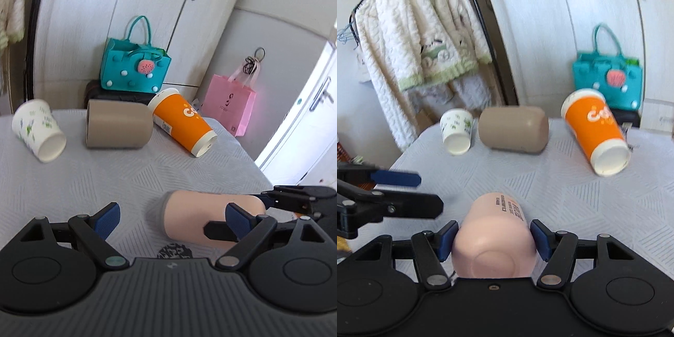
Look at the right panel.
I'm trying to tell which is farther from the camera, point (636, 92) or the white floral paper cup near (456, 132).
Point (636, 92) is further away.
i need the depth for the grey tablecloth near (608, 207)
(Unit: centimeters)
Roughly 22.0 centimeters.
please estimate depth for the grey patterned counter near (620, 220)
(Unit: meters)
Maybe 0.202 meters.
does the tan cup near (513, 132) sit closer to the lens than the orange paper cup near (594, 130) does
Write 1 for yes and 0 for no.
0
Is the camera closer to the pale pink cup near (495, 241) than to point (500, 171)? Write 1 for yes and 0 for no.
1
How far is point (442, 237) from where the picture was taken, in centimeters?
That's 10.1 centimeters.
